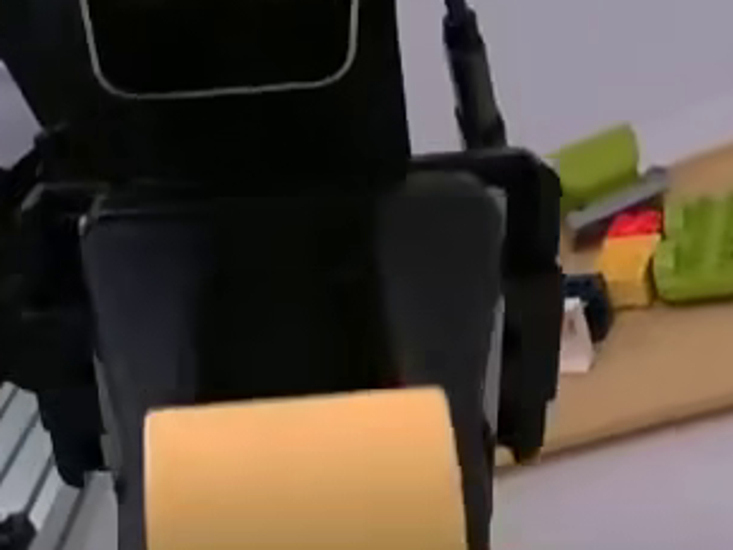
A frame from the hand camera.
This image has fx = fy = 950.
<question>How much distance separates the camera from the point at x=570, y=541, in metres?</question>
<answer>0.443 m</answer>
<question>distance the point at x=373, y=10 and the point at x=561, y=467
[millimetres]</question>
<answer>371 mm</answer>
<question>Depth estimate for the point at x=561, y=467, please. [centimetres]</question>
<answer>49.0 cm</answer>
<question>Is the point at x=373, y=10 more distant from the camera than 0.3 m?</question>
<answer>no</answer>
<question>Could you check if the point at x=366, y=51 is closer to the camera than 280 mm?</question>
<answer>yes</answer>
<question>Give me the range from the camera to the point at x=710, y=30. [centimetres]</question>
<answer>81.2 cm</answer>
